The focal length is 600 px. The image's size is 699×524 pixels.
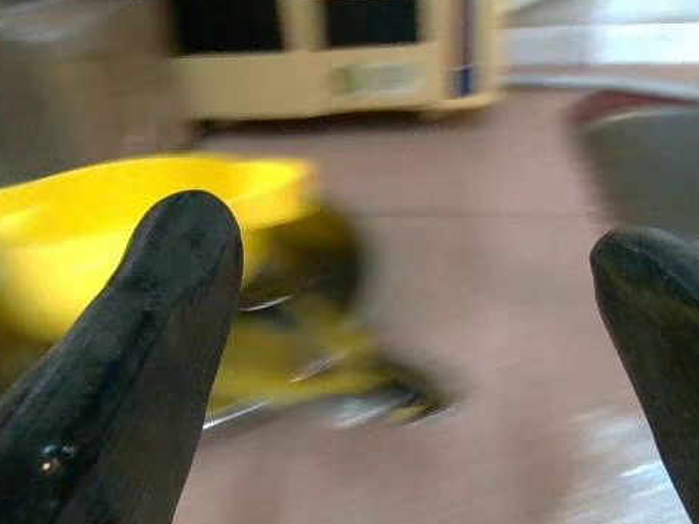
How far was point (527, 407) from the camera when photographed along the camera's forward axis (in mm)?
203

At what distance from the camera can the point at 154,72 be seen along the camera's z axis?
352 mm

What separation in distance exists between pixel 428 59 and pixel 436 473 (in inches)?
10.32

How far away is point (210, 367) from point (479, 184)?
0.276 meters

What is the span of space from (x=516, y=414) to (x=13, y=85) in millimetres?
277

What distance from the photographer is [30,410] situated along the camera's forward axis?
0.060m

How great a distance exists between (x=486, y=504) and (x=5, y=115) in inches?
11.41

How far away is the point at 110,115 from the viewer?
0.322m

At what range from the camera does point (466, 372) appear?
22.1 cm

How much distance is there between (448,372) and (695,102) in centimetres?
34.9

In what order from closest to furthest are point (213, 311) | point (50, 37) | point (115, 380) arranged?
1. point (115, 380)
2. point (213, 311)
3. point (50, 37)

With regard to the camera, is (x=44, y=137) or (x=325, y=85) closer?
(x=44, y=137)

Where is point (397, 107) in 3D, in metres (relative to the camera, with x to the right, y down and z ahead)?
(0.031, -0.102, 0.383)

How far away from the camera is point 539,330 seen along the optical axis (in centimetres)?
23.7

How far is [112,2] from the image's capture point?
1.012ft

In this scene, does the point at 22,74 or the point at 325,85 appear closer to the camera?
the point at 22,74

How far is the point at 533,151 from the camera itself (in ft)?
1.222

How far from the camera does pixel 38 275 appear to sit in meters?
0.186

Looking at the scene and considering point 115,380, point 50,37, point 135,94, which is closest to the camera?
point 115,380

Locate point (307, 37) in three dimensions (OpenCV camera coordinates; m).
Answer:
(-0.026, -0.140, 0.361)

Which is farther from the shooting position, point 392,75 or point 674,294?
point 392,75

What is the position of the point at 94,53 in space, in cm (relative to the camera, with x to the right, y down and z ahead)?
(-13.0, -10.7, 30.2)

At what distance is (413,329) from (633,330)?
157mm
